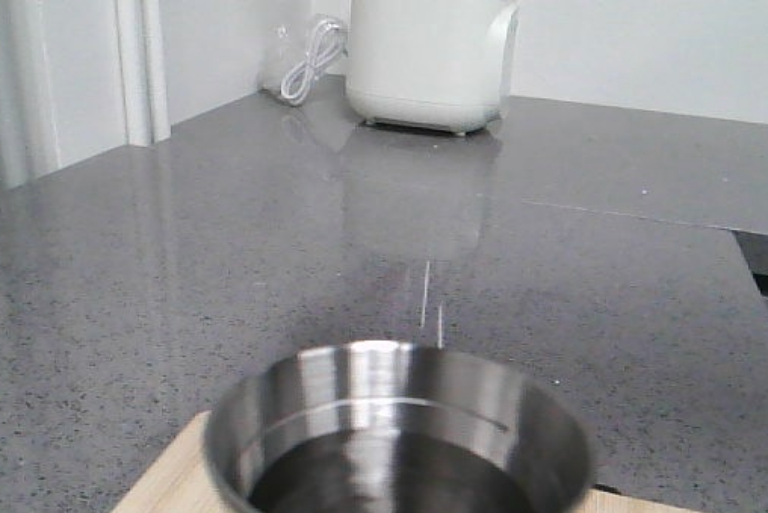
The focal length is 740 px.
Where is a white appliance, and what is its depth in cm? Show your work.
Position in the image: (430, 61)
Endpoints: (348, 67), (510, 67)
Size in pixels = 510 − 348 = 162 px
Actual size ≈ 20.7 cm
Depth = focal length × actual size / size in pixels = 740 × 20.7 / 162 = 94.6 cm
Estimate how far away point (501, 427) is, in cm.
10.6
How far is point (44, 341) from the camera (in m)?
0.433
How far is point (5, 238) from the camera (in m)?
0.561
